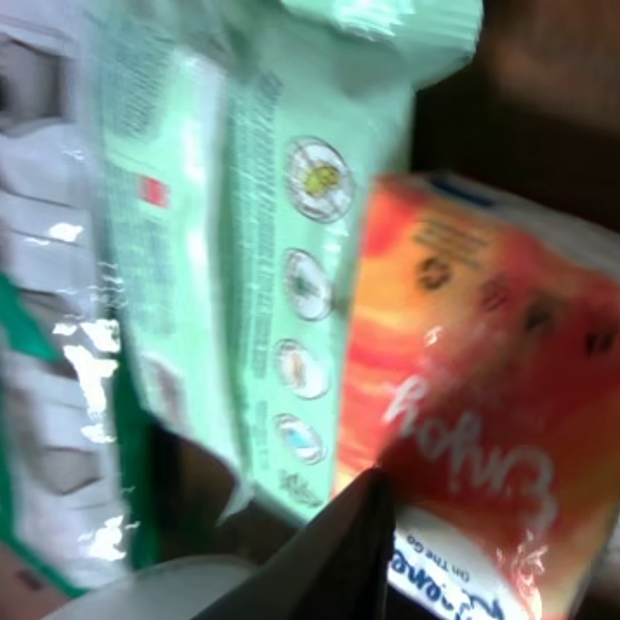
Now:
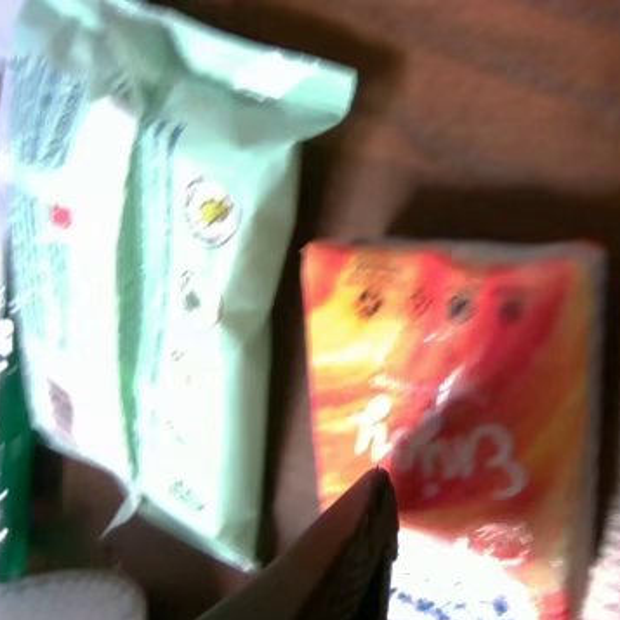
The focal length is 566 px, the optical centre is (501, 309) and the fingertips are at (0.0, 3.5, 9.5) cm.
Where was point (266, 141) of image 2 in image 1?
[379, 89]
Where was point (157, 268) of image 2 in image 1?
[260, 245]
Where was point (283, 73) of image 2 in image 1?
[396, 5]
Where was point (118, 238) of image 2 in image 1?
[214, 214]
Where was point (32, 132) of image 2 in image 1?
[119, 100]
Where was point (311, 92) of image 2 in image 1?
[431, 24]
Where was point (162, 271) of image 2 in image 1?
[266, 249]
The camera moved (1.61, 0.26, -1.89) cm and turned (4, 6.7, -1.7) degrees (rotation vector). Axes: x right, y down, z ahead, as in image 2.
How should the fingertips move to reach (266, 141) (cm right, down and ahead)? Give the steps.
Match in image 1: (379, 89)
Lens distortion: small
Without the rotation = (379, 89) rotated by (-4, -6.7, 1.7) degrees = (318, 123)
Shift in x = 318 - 266 = 52 px
Pixels from centre = 318 - 501 = -183 px
Depth = (focal length * move right - pixels from centre * move ahead) / shift = (566 * 1.61 - (-183) * (-1.89)) / 52 = (911.26 - 345.87) / 52 = 565.39 / 52 = 10.9 cm
Right of the camera = (x - centre x) * depth / focal length = (266 - 501) * 10.9 / 566 = -4.5 cm
Down from the camera = (y - centre y) * depth / focal length = (141 - 309) * 10.9 / 566 = -3.2 cm
Offset = (right, down, depth) - fingertips = (-4.5, -3.2, 10.9) - (0.0, 3.5, 9.5) = (-4.5, -6.7, 1.4) cm
Between the fingers? no
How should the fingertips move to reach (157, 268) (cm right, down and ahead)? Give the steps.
Match in image 1: (260, 245)
Lens distortion: small, but the parallax is too slight for a reliable depth
Depth by eye: about 11.8 cm
Right of the camera = (x - centre x) * depth / focal length = (157 - 501) * 11.8 / 566 = -7.2 cm
Down from the camera = (y - centre y) * depth / focal length = (268 - 309) * 11.8 / 566 = -0.9 cm
Offset = (right, down, depth) - fingertips = (-7.2, -0.9, 11.8) - (0.0, 3.5, 9.5) = (-7.2, -4.4, 2.3) cm
Between the fingers? no
